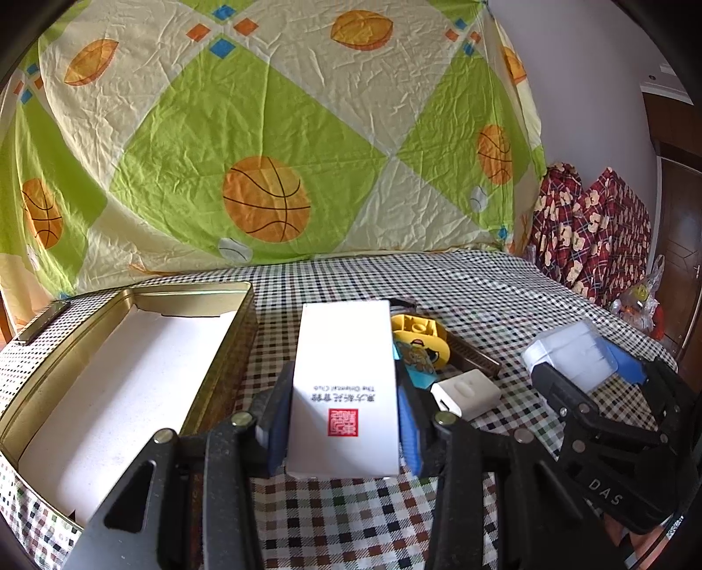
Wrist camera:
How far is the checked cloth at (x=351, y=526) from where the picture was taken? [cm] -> About 10.8 cm.
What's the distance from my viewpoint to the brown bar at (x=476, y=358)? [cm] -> About 23.0 cm.
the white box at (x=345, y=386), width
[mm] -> About 39 mm.
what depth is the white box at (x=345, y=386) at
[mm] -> About 97 mm.
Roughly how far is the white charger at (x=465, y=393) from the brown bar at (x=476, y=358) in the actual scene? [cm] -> About 6.6 cm.
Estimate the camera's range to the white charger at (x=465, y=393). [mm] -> About 177 mm.
